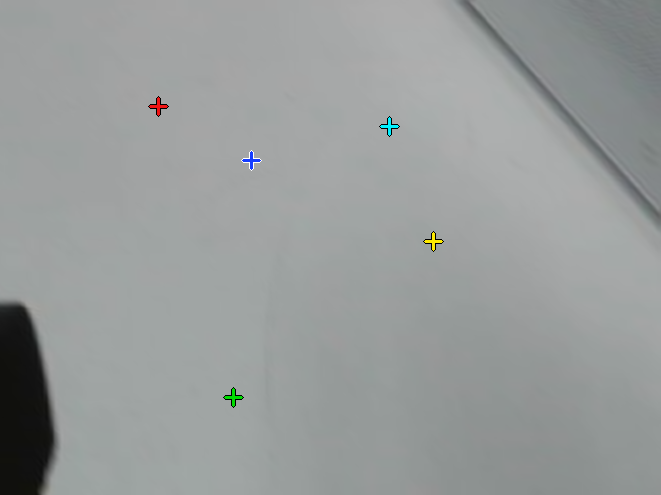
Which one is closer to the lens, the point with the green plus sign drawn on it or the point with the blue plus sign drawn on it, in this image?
The point with the green plus sign drawn on it
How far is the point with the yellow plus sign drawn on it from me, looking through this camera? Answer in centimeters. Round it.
Roughly 44 centimeters
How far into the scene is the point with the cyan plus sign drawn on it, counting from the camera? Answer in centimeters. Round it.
Roughly 48 centimeters
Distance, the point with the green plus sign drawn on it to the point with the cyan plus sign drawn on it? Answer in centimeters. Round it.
Roughly 15 centimeters
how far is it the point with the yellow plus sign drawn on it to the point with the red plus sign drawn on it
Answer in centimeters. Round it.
Roughly 16 centimeters
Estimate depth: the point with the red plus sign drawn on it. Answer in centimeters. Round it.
Roughly 50 centimeters
